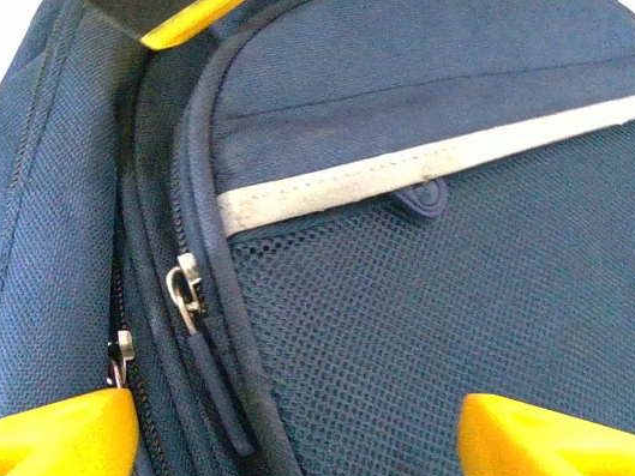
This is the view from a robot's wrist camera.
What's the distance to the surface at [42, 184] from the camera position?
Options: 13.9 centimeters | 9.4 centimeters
9.4 centimeters
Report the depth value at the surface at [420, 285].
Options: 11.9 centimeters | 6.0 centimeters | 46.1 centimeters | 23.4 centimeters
11.9 centimeters
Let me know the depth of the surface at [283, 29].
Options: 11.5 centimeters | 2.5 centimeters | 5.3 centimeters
11.5 centimeters
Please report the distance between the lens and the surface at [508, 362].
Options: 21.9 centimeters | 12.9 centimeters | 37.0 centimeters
12.9 centimeters
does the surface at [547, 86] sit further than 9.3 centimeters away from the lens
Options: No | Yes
Yes
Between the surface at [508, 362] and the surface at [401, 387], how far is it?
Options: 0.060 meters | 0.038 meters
0.038 meters
